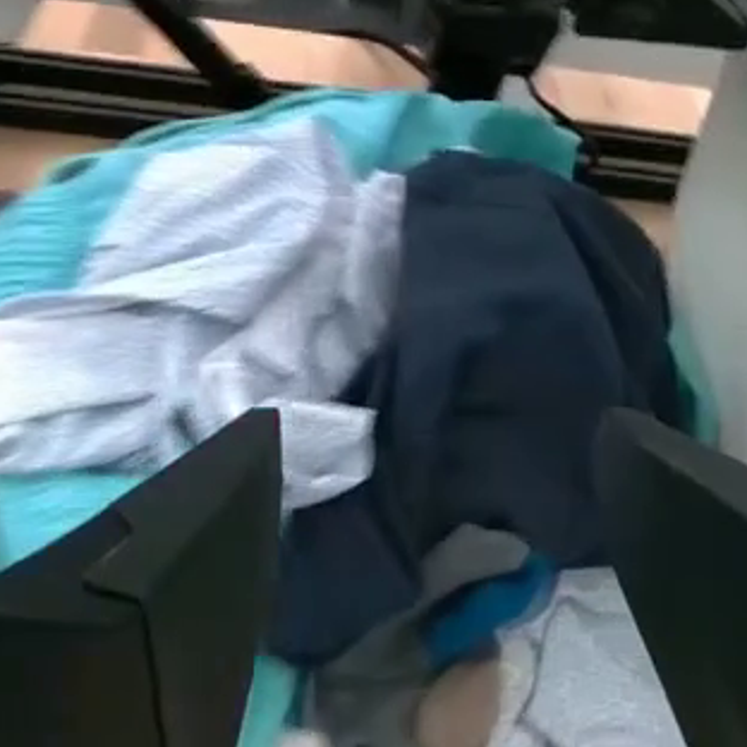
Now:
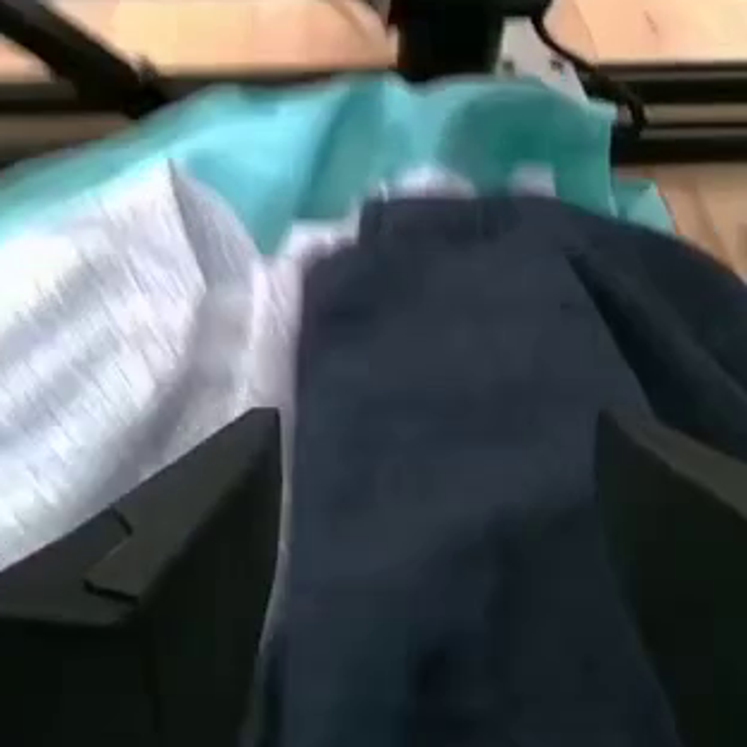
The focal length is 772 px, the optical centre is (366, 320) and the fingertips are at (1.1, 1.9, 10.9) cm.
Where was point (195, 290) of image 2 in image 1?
[325, 190]
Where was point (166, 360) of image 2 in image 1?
[310, 224]
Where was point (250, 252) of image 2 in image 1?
[352, 178]
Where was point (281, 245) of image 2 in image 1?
[369, 178]
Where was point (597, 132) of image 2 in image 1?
[567, 149]
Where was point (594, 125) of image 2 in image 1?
[566, 143]
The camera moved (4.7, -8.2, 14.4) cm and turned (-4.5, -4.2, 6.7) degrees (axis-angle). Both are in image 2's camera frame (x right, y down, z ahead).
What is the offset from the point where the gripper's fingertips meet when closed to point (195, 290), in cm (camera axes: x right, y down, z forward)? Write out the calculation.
Same point in image 1: (325, 190)
Lens distortion: small
Corrected for the turn = (325, 190) rotated by (4.5, 4.2, -6.7) degrees = (363, 130)
Parallax in x = 363 − 195 = 168 px
Pixels from centre = 363 − 366 = -3 px
Depth = (focal length × move right − pixels from centre × move ahead) / parallax = (772 × 4.7 − (-3) × 14.4) / 168 = (3628.4 − (-43.2)) / 168 = 3671.6 / 168 = 21.9 cm
Right of the camera = (x − centre x) × depth / focal length = (195 − 366) × 21.9 / 772 = -4.9 cm
Down from the camera = (y − centre y) × depth / focal length = (290 − 320) × 21.9 / 772 = -0.9 cm
Offset = (right, down, depth) − fingertips = (-4.9, -0.9, 21.9) − (1.1, 1.9, 10.9) = (-6.0, -2.8, 11.0) cm
Would closing now pinch that exact spot? no
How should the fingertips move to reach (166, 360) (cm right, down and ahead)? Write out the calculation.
Same point in image 1: (310, 224)
Lens distortion: small
Corrected for the turn = (310, 224) rotated by (4.5, 4.2, -6.7) degrees = (352, 166)
Parallax in y = 166 − 360 = -194 px
Pixels from centre = 166 − 320 = -154 px
Depth = (focal length × move down − pixels from centre × move ahead) / parallax = (772 × (-8.2) − (-154) × 14.4) / (-194) = (-6330.4 − (-2217.6)) / (-194) = -4112.8 / (-194) = 21.2 cm
Right of the camera = (x − centre x) × depth / focal length = (166 − 366) × 21.2 / 772 = -5.5 cm
Down from the camera = (y − centre y) × depth / focal length = (360 − 320) × 21.2 / 772 = 1.1 cm
Offset = (right, down, depth) − fingertips = (-5.5, 1.1, 21.2) − (1.1, 1.9, 10.9) = (-6.6, -0.8, 10.3) cm
Would closing now pinch that exact spot? no
